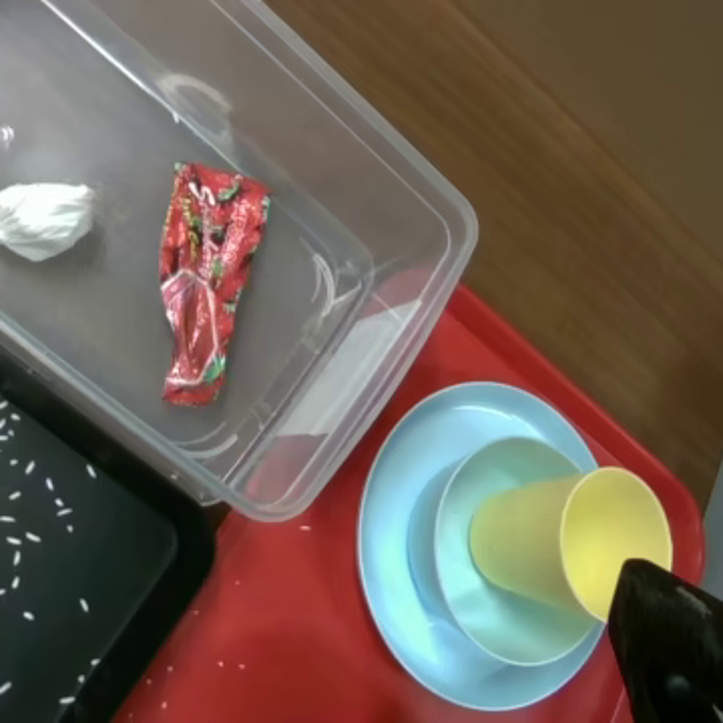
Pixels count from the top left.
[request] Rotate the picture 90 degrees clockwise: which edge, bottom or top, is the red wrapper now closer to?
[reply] Top.
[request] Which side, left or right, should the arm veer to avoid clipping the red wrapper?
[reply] Right.
